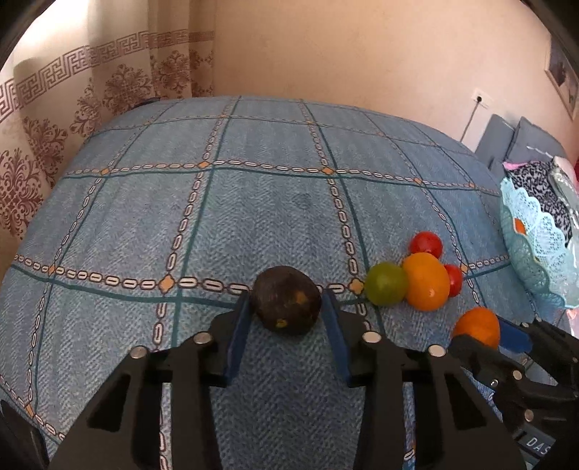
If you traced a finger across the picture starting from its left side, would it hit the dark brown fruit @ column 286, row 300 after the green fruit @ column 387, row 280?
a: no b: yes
a
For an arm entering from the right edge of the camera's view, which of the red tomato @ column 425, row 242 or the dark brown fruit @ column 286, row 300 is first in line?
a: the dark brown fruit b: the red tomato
b
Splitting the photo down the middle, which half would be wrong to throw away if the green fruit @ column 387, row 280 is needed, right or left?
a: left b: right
b
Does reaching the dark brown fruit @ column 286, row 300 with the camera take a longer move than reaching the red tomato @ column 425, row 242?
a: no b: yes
a
